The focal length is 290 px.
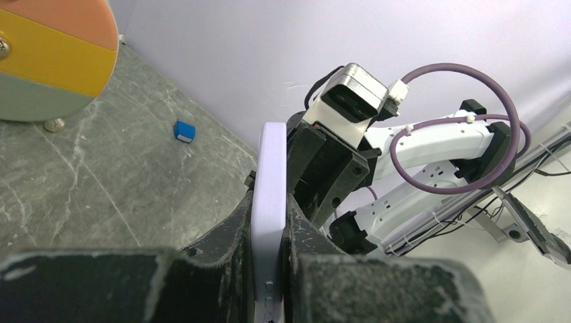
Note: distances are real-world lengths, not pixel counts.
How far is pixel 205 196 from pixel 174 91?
348 mm

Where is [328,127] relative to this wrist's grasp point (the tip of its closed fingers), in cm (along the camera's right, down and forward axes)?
(4.5, -4.9, 11.0)

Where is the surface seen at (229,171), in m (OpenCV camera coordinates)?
(-0.127, 0.020, 0.673)

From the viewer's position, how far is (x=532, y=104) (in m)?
0.709

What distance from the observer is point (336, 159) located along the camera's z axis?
0.262 m

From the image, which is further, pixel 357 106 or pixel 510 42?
pixel 510 42

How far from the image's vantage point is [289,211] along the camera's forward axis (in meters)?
0.113

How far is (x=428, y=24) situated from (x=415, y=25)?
30mm

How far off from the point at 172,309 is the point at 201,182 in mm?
578

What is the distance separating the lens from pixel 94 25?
35.8cm

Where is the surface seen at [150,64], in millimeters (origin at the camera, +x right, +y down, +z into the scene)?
(-386, -285, 830)

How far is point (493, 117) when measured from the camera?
0.441m

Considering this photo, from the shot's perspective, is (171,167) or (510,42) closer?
(171,167)

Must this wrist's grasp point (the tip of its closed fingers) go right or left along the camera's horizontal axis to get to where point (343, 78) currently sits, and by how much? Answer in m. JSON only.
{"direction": "right", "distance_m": 0.052}

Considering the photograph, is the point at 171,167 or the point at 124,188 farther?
the point at 171,167

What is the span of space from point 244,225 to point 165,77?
78.9cm

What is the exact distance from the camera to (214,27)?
29.47 inches

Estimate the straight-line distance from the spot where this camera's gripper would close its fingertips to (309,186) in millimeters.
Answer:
129

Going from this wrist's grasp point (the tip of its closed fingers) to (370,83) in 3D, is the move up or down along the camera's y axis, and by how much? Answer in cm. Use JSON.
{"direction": "up", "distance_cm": 8.0}

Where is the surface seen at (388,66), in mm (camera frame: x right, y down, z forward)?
(254, -238, 710)

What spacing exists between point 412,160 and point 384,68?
38.8cm

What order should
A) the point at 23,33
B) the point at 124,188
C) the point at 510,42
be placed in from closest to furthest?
the point at 23,33 < the point at 124,188 < the point at 510,42

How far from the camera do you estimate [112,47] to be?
0.385 m

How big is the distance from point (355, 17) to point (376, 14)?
0.049 metres

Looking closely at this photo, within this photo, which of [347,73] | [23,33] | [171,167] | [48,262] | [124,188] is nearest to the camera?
[48,262]

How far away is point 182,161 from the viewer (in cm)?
59.5

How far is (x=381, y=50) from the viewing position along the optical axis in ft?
2.291
